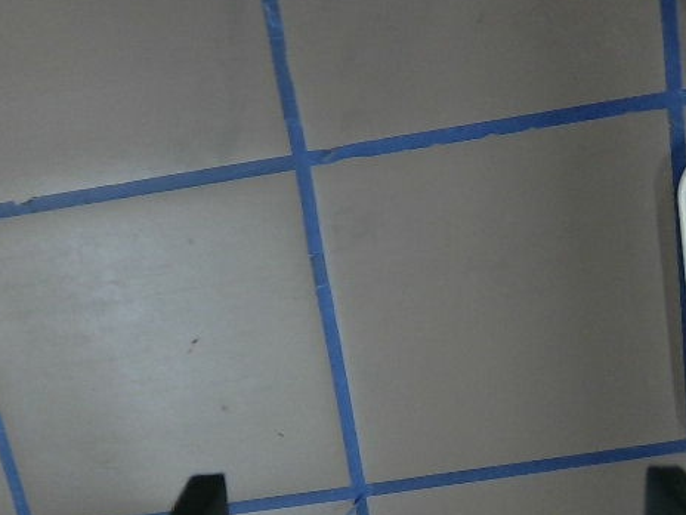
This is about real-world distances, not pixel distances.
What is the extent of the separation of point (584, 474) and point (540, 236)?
0.177 metres

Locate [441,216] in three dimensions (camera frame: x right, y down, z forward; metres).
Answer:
(0.064, -0.026, 0.444)

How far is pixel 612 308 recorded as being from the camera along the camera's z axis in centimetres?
45.1

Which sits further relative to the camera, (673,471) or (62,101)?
(62,101)

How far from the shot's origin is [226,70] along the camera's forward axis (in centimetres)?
43.1

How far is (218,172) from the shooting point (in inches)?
17.62

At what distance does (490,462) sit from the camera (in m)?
0.485

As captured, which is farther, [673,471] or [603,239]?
[603,239]

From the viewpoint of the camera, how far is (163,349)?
48.1 centimetres

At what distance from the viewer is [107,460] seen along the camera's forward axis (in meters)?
0.505

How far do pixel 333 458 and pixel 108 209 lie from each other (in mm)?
229

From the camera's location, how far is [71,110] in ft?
1.456

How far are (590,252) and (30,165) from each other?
0.369 metres

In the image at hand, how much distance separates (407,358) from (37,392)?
0.259 meters

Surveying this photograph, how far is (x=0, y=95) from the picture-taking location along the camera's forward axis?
1.460 ft

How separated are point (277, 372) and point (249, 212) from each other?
4.44 inches

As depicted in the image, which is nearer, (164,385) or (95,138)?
(95,138)

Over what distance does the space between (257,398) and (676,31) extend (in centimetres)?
36.1

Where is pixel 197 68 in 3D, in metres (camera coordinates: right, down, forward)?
(-0.091, -0.118, 0.432)

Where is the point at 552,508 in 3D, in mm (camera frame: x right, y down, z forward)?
(150, 180, 491)

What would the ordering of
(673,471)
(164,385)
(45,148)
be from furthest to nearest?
(164,385) > (45,148) > (673,471)

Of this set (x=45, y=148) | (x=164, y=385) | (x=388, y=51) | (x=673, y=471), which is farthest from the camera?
(x=164, y=385)

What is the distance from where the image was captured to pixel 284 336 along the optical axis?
0.472 m
